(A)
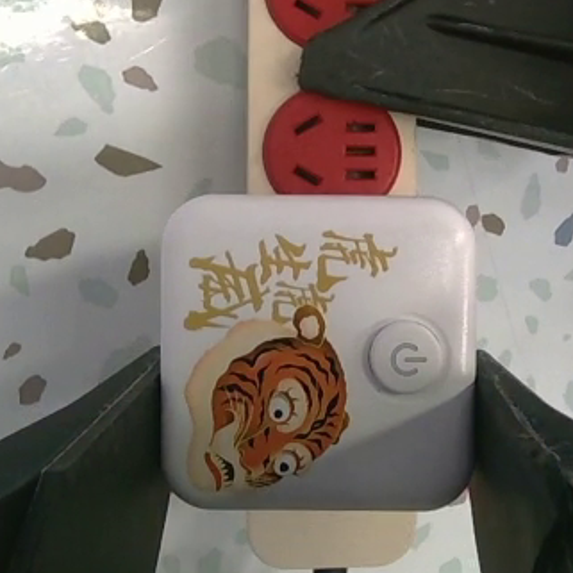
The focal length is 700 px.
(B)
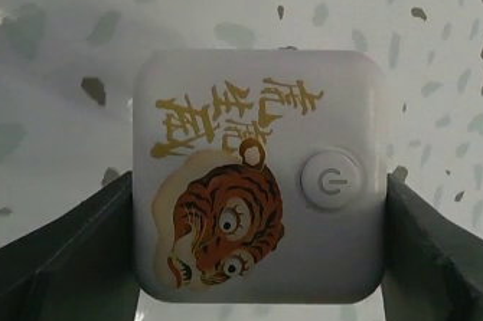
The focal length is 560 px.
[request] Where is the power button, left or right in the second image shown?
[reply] right
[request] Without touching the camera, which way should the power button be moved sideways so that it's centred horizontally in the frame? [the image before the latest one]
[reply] left
